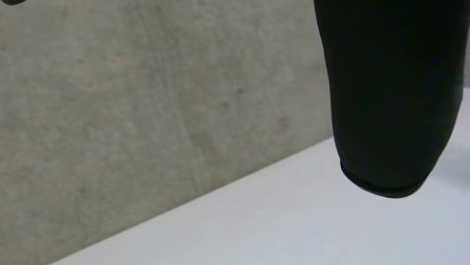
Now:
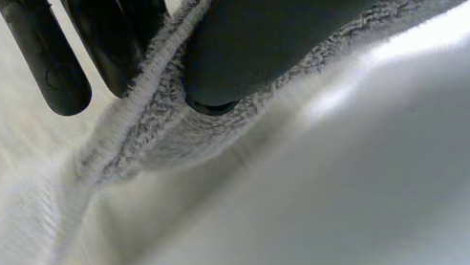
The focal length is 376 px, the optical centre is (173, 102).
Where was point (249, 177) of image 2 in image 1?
[197, 206]
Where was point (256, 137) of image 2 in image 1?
[214, 176]
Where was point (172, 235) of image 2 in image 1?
[126, 229]
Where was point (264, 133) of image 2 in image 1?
[221, 174]
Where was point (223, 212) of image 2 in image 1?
[167, 226]
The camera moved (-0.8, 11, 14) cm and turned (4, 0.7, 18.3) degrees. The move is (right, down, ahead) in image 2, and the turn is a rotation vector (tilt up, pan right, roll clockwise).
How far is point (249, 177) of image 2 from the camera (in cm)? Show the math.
Match in image 1: (197, 206)
Lens distortion: small
Without the rotation = (197, 206) rotated by (-4, -0.7, -18.3) degrees = (229, 222)
Shift in y = 222 - 177 = 45 px
Pixels from centre = 222 - 102 = 120 px
Depth = (focal length × move down - pixels from centre × move ahead) / shift = (376 × 11 - 120 × 14) / 45 = (4136 - 1680) / 45 = 2456 / 45 = 54.6 cm
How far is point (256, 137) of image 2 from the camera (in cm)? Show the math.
Match in image 1: (214, 176)
Lens distortion: small
Without the rotation = (214, 176) rotated by (-4, -0.7, -18.3) degrees = (236, 187)
Shift in y = 187 - 137 = 50 px
Pixels from centre = 187 - 102 = 85 px
Depth = (focal length × move down - pixels from centre × move ahead) / shift = (376 × 11 - 85 × 14) / 50 = (4136 - 1190) / 50 = 2946 / 50 = 58.9 cm
